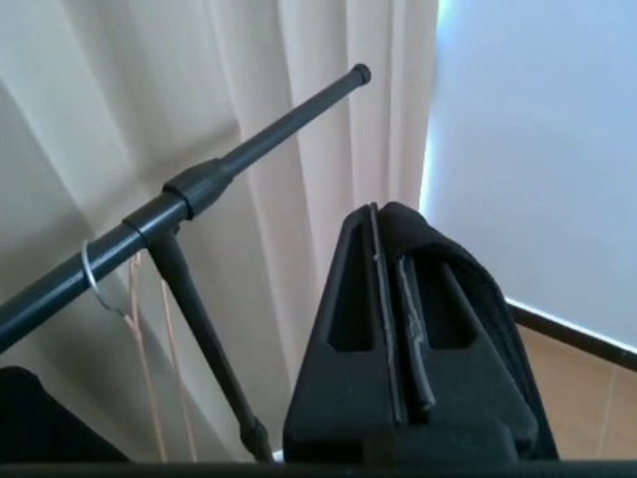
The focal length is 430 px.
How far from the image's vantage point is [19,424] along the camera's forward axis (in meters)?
0.43

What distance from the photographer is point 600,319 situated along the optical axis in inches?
52.77

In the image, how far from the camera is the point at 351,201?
3.513ft

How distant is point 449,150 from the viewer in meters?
1.30

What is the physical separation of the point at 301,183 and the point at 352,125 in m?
0.19

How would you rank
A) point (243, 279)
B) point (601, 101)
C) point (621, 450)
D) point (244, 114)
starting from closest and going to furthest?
point (244, 114) < point (243, 279) < point (601, 101) < point (621, 450)

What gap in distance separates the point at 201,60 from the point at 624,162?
1.03 meters

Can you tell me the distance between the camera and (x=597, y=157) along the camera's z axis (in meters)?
1.06

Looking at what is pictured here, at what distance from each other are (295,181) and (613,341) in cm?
123.6

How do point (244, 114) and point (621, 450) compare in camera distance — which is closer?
point (244, 114)

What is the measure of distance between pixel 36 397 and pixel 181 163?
32.4 cm

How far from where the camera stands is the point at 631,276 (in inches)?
47.18

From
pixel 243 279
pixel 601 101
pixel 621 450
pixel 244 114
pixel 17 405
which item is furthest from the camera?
pixel 621 450

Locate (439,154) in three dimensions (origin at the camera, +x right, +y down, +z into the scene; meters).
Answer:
(0.380, -0.264, 1.333)

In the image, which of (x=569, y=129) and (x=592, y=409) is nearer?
(x=569, y=129)

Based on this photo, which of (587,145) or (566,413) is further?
(566,413)

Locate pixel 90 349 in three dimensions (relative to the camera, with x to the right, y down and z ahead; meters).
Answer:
(-0.306, 0.150, 0.610)

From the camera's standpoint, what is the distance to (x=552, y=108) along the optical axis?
1.05 metres

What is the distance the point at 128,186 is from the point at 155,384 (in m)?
0.33

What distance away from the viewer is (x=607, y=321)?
1333 mm

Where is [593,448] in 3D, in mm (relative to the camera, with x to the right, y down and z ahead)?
(809, 615, 1209)

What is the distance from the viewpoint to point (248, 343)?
0.93 m

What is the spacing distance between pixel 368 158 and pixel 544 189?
54.3 centimetres
